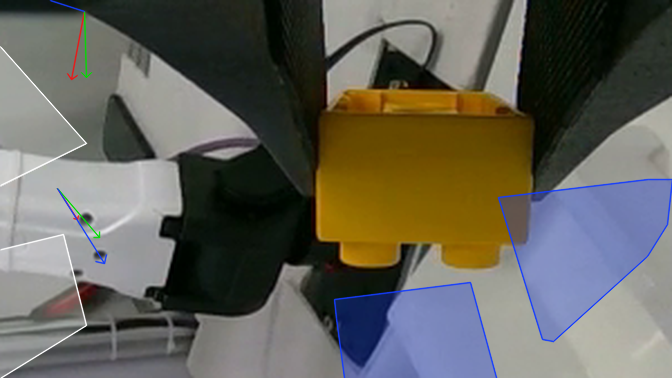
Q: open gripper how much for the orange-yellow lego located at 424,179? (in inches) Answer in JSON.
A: {"answer_in": 1.2}
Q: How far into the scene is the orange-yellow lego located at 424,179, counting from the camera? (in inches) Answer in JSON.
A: {"answer_in": 4.8}
